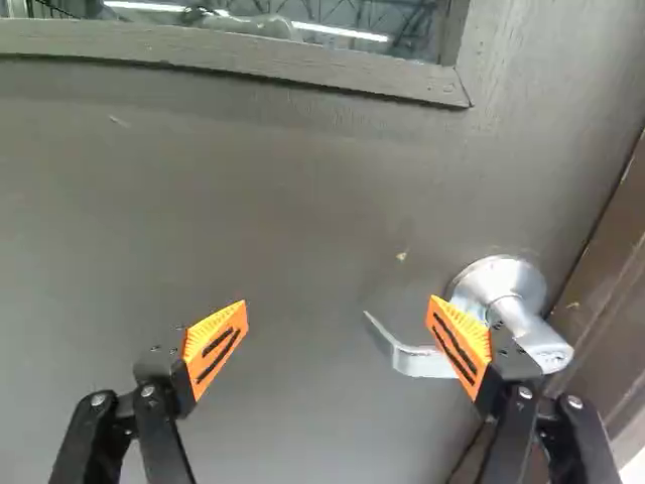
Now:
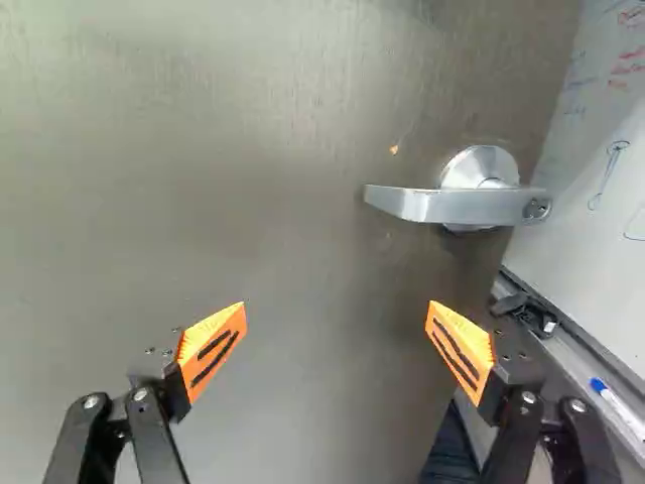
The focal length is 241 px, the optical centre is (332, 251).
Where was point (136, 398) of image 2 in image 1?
on the gripper
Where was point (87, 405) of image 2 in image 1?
on the gripper
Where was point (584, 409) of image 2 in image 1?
on the gripper
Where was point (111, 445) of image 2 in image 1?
on the gripper
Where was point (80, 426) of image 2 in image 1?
on the gripper
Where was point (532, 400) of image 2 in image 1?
on the gripper
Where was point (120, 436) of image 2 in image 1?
on the gripper
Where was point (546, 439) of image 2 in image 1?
on the gripper
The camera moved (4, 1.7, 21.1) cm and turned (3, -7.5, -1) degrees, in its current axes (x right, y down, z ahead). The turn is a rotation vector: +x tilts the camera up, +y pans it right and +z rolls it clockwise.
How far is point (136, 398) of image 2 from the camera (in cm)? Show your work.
Match in image 1: it moves with the camera, so can't triangulate
Estimated depth ≈ 9.8 cm
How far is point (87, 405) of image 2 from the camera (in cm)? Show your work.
Match in image 1: it moves with the camera, so can't triangulate
Estimated depth ≈ 9.5 cm
